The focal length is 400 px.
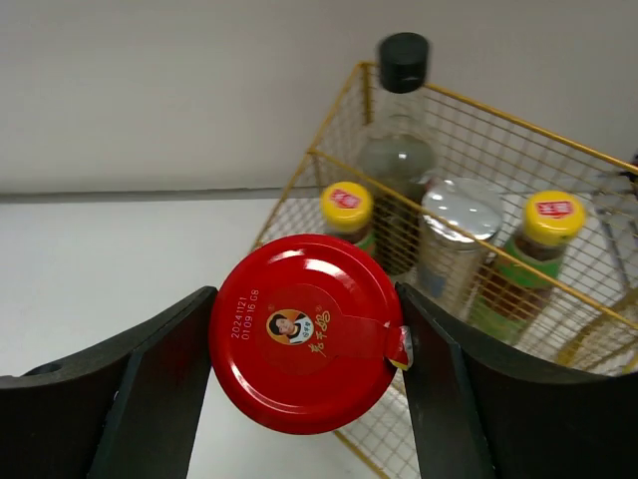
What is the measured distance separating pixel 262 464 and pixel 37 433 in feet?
1.249

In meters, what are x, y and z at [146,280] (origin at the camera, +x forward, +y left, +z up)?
(0.516, 0.230, -0.051)

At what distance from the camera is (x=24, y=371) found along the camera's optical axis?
1.549ft

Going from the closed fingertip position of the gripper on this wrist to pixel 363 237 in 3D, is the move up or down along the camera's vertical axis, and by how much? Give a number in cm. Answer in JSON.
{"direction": "up", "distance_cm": 2.3}

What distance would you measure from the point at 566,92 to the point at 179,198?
51.5cm

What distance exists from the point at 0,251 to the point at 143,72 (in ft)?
1.217

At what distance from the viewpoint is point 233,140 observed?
513 mm

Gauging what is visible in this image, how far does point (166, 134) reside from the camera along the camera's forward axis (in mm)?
513

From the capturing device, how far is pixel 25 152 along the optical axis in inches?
22.19

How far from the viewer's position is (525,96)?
0.425m

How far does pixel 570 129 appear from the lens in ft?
1.502

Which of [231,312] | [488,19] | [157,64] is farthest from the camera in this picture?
[157,64]

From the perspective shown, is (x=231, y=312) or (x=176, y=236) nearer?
(x=231, y=312)

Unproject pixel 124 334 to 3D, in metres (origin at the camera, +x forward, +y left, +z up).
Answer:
(0.097, 0.049, -0.023)

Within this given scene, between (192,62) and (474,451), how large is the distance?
44.9 centimetres

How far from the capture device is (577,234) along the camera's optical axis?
22.3 cm

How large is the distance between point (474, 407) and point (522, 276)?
208 millimetres

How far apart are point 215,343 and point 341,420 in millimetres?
47

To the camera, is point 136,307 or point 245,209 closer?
point 136,307

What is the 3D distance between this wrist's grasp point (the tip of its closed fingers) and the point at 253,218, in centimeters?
41.0

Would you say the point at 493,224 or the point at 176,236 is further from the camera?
the point at 176,236

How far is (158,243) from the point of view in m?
0.545

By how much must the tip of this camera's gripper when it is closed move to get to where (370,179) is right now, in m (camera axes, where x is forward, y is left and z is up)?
(0.141, -0.041, 0.066)

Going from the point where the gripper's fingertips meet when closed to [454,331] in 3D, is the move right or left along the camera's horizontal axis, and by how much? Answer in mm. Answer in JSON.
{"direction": "right", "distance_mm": 37}

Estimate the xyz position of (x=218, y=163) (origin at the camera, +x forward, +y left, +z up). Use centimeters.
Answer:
(55.2, 14.3, 11.1)

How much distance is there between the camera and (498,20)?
0.359m

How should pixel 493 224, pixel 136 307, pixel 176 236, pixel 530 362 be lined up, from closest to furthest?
pixel 530 362
pixel 493 224
pixel 136 307
pixel 176 236
